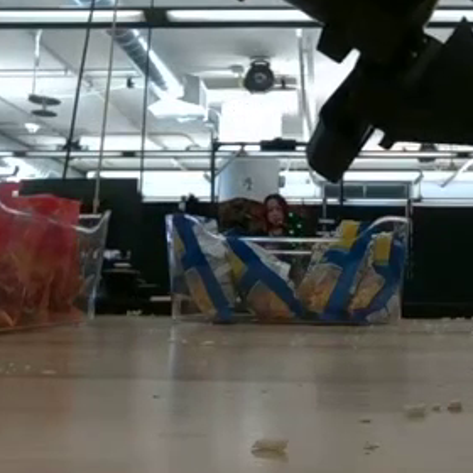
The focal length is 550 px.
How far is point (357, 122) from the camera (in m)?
0.249
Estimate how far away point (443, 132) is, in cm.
20.1
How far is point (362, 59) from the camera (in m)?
0.218
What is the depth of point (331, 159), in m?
0.234
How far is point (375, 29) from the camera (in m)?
0.200
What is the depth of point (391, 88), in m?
0.202
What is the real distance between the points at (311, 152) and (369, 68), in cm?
5.0
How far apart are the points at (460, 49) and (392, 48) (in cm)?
2.6
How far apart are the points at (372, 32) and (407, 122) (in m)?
0.034
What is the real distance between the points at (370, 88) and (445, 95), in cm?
2.8
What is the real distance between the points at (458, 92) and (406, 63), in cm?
2.2
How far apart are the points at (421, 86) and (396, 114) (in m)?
0.014
